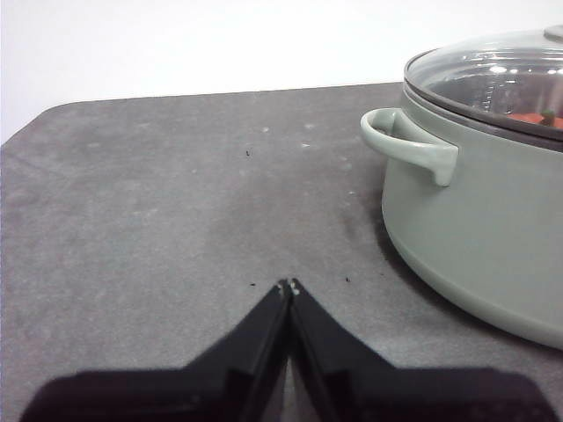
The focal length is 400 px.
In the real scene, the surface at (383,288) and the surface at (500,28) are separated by 682 millimeters, point to point.
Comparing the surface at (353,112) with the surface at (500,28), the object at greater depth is the surface at (500,28).
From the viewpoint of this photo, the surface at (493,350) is 251 millimeters away.
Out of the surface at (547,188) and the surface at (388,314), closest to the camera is the surface at (547,188).
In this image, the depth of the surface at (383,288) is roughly 300 millimeters.
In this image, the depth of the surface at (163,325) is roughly 276 millimeters.
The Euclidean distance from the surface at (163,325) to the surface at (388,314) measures 156 millimeters.
